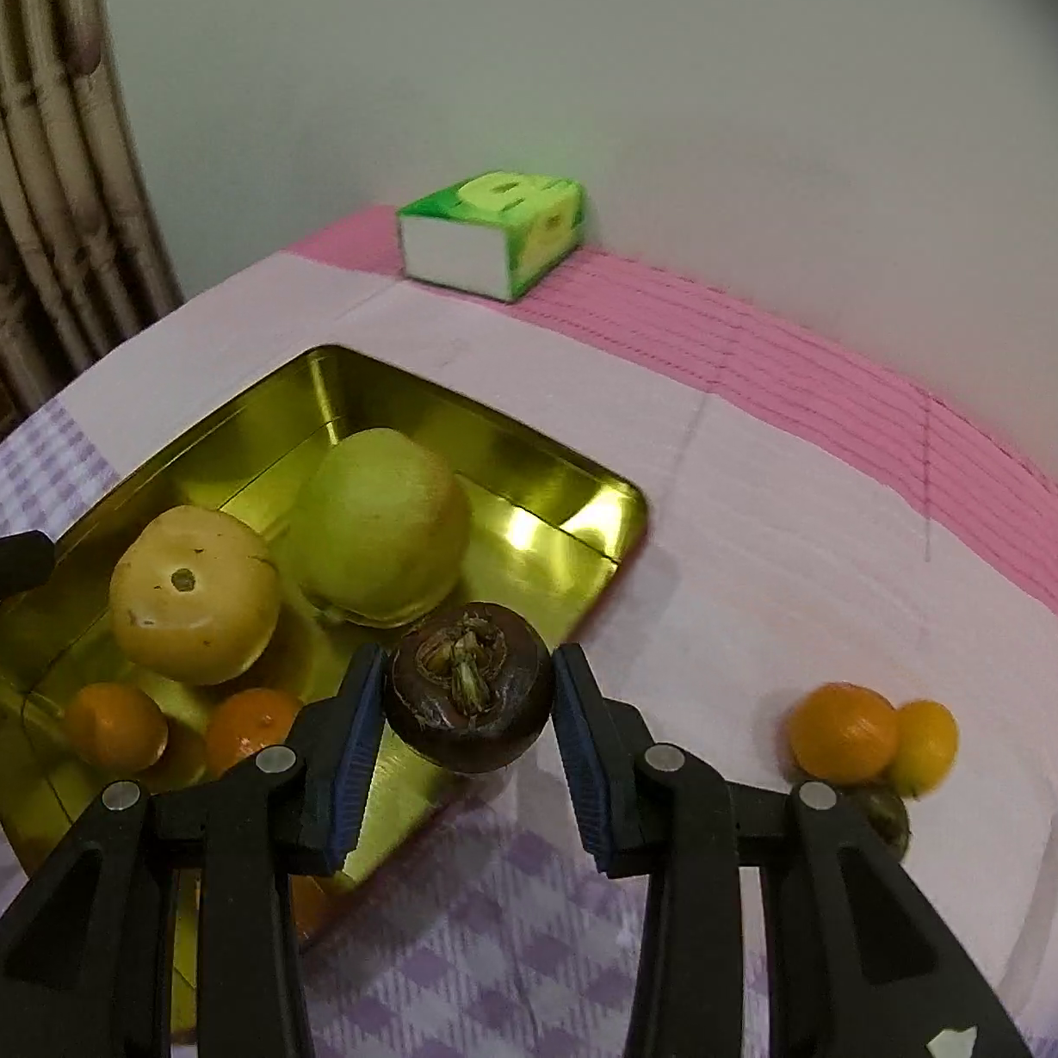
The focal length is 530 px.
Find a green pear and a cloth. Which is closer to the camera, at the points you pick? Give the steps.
Green pear: pixel (380, 533), depth: about 16.1 cm
Cloth: pixel (772, 498), depth: about 23.1 cm
Compare the depths: 16.1 < 23.1
Closer to the camera: green pear
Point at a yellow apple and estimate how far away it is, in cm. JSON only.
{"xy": [195, 593], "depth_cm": 16.4}
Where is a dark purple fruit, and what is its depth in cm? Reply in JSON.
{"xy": [468, 697], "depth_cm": 10.1}
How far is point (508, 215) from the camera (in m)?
0.312
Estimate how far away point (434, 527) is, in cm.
16.8
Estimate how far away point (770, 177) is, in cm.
27.1
